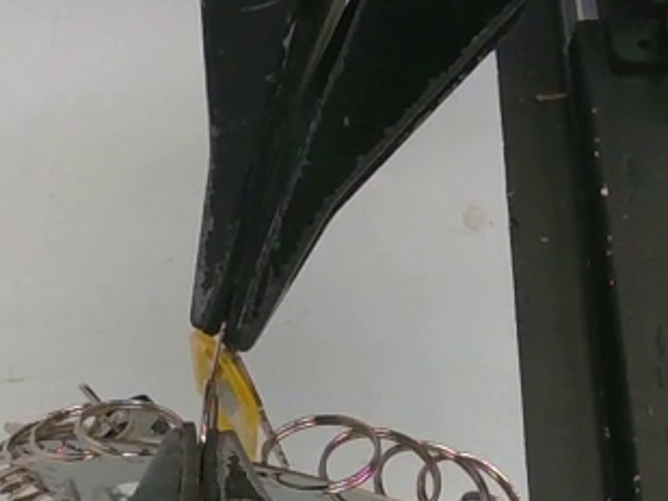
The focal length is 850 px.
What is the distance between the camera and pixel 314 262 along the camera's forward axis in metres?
0.392

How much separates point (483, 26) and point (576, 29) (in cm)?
37.9

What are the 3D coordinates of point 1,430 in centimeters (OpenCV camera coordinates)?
(-14.6, 7.9, 35.0)

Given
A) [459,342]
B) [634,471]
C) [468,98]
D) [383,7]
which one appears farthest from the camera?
[468,98]

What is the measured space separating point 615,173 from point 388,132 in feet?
1.068

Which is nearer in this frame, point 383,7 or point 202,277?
point 383,7

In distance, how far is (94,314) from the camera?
37.7 centimetres

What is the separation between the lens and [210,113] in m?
0.119

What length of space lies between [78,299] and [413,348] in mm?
154

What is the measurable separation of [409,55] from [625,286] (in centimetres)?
30.8

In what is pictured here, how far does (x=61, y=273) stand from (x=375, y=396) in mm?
156

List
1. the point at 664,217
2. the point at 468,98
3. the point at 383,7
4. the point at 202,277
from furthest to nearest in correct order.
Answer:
the point at 468,98 > the point at 664,217 > the point at 202,277 > the point at 383,7

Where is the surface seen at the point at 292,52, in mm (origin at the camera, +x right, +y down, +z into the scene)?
(-6, -25, 111)

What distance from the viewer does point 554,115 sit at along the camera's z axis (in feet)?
1.455

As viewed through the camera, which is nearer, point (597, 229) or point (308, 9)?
point (308, 9)

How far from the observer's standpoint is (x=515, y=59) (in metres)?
0.457

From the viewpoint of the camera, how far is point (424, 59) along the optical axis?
0.346 feet

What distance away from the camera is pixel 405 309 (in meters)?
0.382

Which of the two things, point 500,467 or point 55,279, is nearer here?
point 500,467

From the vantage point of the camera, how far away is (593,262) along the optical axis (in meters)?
0.401

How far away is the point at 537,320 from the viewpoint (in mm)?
386

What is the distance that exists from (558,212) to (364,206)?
9.0cm

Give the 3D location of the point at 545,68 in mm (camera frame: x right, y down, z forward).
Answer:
(104, -90, 457)
